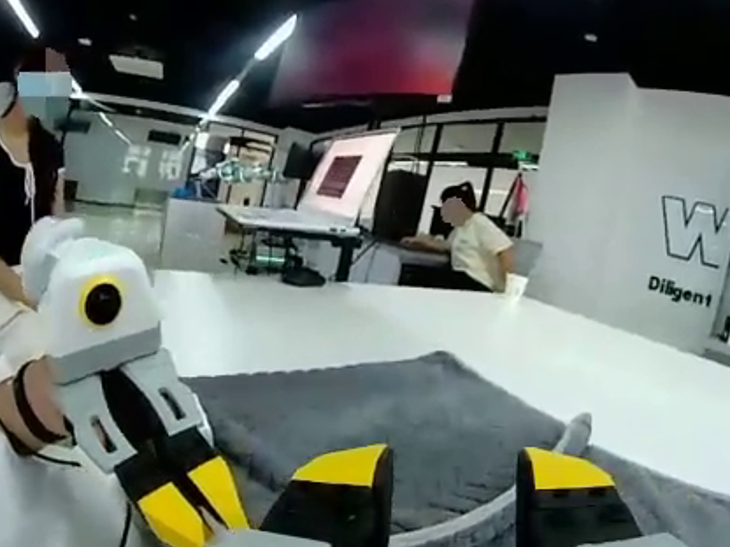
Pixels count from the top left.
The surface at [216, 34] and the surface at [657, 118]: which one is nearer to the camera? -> The surface at [657, 118], it seems.
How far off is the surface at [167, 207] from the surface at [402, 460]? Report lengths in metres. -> Approximately 4.01 meters.
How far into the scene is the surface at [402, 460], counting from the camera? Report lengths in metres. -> Maybe 0.23 meters.
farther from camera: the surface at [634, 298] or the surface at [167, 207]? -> The surface at [167, 207] is deeper.
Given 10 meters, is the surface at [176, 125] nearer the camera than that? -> Yes
